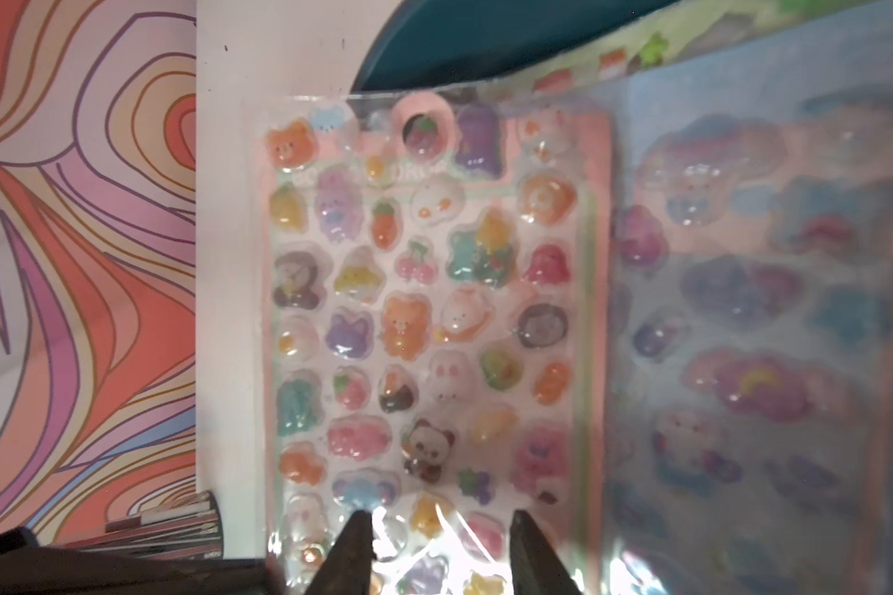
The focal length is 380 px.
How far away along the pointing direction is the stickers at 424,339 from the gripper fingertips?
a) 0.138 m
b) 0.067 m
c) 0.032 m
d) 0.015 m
c
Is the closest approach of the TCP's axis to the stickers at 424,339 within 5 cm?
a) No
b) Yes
b
